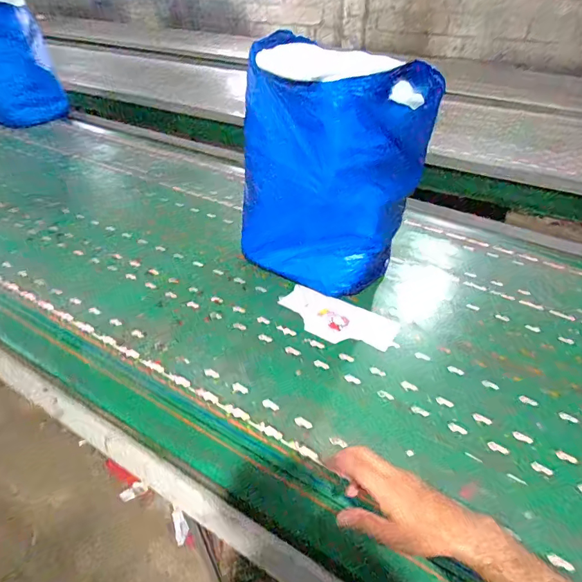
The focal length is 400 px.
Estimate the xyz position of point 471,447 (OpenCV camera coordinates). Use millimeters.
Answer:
(350, 304, 781)

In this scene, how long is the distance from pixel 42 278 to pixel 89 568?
106.2 centimetres

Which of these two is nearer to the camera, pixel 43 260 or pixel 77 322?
pixel 77 322

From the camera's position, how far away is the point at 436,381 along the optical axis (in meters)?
0.900

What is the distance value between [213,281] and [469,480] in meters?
0.788

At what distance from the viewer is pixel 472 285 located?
3.949 ft

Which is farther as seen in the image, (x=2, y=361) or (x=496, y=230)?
(x=496, y=230)

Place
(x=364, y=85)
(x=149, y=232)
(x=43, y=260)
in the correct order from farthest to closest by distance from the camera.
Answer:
(x=149, y=232), (x=43, y=260), (x=364, y=85)

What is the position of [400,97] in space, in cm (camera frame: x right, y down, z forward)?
(26.8, -47.2, 98.0)

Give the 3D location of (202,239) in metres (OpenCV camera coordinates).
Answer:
(-0.299, -0.175, 1.366)

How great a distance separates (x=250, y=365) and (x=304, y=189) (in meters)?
0.464

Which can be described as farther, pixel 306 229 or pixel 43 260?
pixel 43 260

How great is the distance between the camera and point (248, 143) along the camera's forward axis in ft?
3.666

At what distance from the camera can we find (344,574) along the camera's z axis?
2.009 ft

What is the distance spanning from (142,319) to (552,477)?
947 millimetres

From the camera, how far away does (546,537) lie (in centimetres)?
66.2

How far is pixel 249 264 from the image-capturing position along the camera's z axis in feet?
3.996

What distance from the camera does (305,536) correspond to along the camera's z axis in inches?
25.25

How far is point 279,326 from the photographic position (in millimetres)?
1019

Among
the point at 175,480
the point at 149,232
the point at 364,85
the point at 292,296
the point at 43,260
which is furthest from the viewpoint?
the point at 149,232

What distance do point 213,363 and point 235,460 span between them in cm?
24.4

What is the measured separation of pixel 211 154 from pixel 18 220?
37.31 inches

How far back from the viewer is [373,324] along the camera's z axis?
102.0 cm
